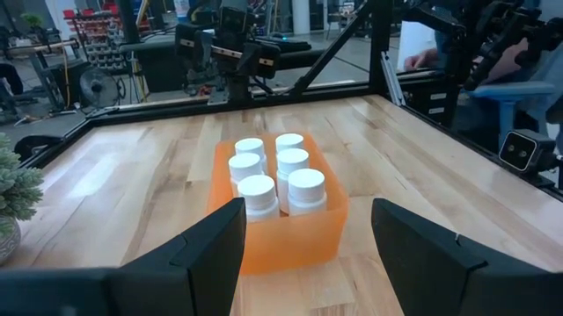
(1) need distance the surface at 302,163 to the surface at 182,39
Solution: ~36.2 cm.
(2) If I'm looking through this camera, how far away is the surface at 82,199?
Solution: ~41.8 cm.
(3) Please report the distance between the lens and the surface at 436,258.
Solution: ~6.8 cm.
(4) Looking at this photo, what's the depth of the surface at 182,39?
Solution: ~51.5 cm.
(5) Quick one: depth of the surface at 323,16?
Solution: ~371.2 cm.
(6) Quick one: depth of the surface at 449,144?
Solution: ~48.8 cm.
